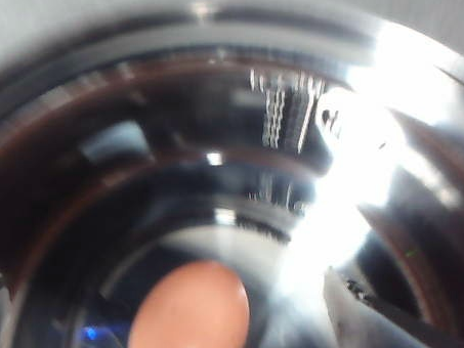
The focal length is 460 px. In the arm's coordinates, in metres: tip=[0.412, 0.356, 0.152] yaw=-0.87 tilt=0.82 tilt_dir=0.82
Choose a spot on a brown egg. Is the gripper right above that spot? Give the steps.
Brown egg: at (188, 331)
Going straight down, the gripper lands at: (182, 315)
Offset right in the image ≈ 0.003 m
Offset up in the image ≈ -0.005 m
Image right, in the arm's axes = (cos(yaw), sin(yaw)) = (cos(-0.87), sin(-0.87)) = (0.645, -0.764)
Image up, in the arm's axes = (-sin(yaw), cos(yaw)) = (0.764, 0.645)
Move = offset right × image right + offset up × image up = 0.003 × (0.645, -0.764) + (-0.005) × (0.764, 0.645) = (-0.002, -0.006) m
Goal = tip + move = (0.412, 0.356) + (-0.002, -0.006) = (0.410, 0.350) m
Length of the move = √((-0.002)² + (-0.006)²) = 0.006 m
Lined up (within 0.02 m)? 0.006 < 0.02, so yes
